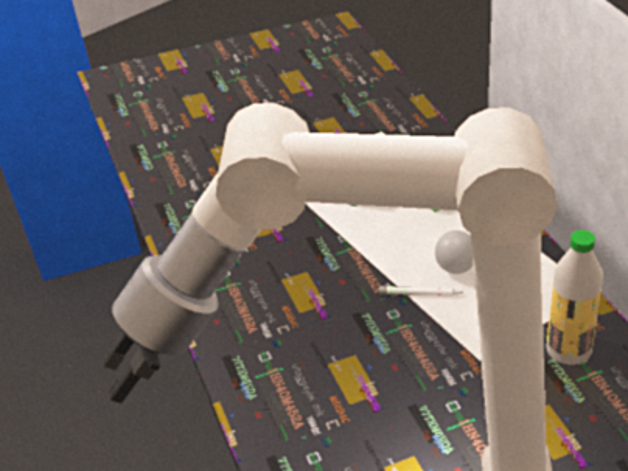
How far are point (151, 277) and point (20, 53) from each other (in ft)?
6.130

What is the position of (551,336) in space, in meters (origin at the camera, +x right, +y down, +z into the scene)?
(0.316, 0.134, 1.267)

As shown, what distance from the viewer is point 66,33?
101.55 inches

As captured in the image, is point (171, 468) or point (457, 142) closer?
point (457, 142)

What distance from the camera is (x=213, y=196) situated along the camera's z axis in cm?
84.7

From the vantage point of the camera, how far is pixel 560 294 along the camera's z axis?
3.963ft

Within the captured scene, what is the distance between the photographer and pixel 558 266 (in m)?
1.207

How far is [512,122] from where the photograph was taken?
2.480ft

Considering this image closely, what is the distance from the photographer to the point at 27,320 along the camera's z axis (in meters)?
2.861

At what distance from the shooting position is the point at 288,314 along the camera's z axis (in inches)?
55.01

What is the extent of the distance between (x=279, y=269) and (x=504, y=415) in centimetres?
62.7

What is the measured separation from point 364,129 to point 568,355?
65.5 centimetres

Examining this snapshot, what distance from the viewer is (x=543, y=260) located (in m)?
1.439

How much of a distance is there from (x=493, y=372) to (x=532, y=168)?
0.240 meters

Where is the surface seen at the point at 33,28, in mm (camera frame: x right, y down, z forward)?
(-694, -513, 2545)
